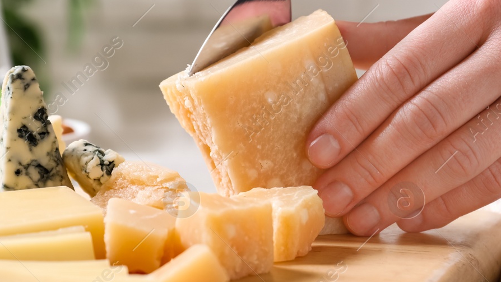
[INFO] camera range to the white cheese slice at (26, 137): 44 centimeters
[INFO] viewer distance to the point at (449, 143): 44 centimeters
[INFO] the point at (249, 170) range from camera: 44 centimeters
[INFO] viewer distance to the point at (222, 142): 43 centimeters
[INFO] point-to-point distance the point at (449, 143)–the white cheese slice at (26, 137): 15 centimeters
